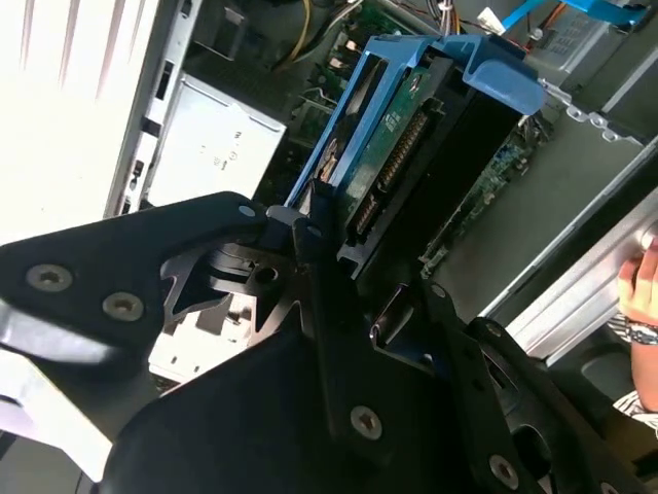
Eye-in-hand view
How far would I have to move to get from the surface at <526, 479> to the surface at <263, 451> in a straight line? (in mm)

45

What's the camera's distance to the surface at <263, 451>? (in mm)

61

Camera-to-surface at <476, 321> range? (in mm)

119

